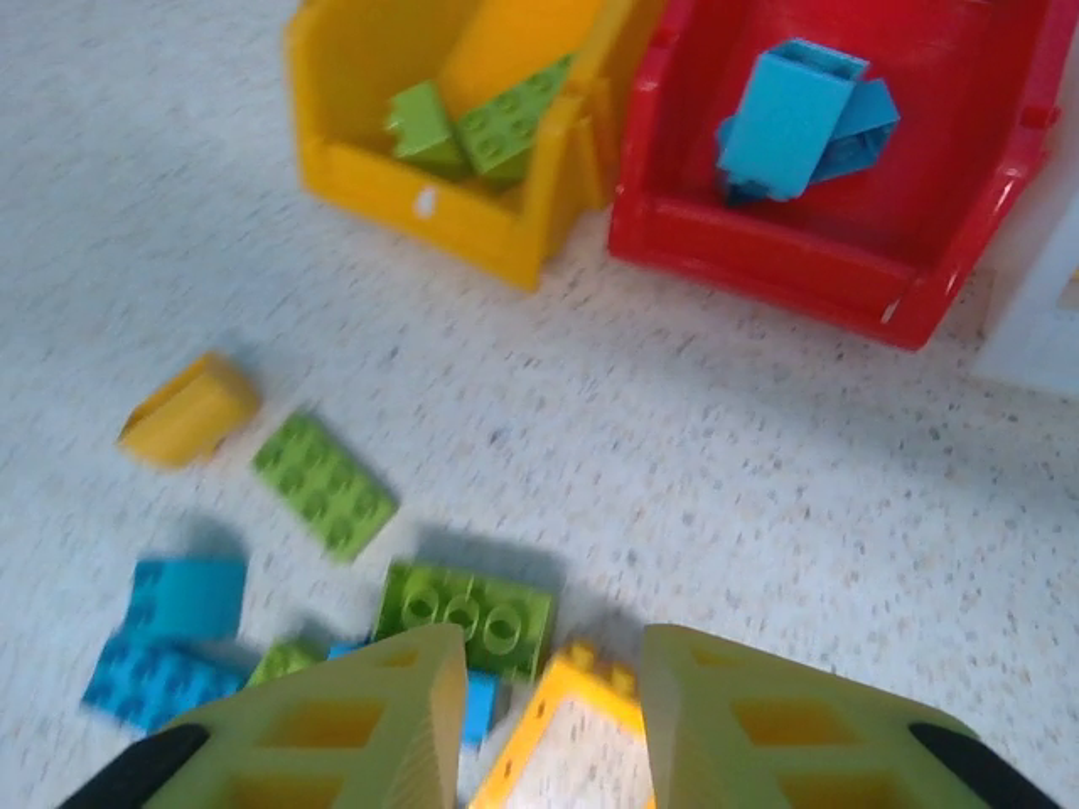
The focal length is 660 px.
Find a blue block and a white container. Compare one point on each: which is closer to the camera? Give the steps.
Blue block: at (186, 599), depth ≈ 26.3 cm
White container: at (1032, 327), depth ≈ 20.7 cm
Compare the depths: 20.7 < 26.3
Closer: white container
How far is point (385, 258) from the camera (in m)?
0.307
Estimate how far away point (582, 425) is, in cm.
27.3
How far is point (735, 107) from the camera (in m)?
0.287
